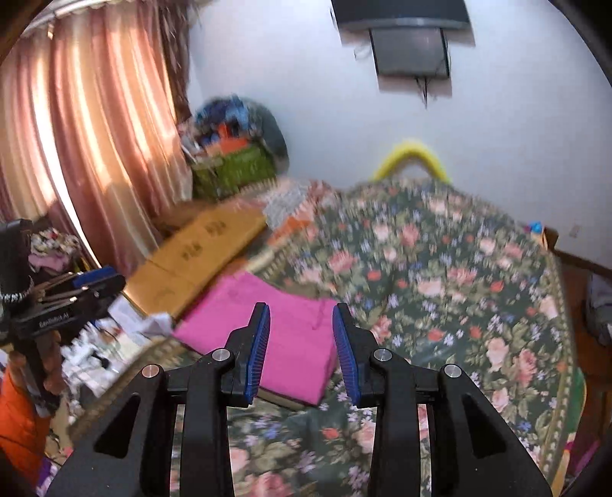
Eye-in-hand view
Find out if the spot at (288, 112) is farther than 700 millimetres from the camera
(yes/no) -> Yes.
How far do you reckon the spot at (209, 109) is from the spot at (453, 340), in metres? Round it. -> Roughly 1.83 metres in a straight line.
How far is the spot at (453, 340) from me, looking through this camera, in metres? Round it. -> The depth is 0.25 metres.
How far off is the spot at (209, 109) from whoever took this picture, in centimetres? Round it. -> That's 139 centimetres.
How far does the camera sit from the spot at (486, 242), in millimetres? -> Maybe 401 millimetres.
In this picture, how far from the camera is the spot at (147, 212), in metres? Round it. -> Approximately 1.35 metres.
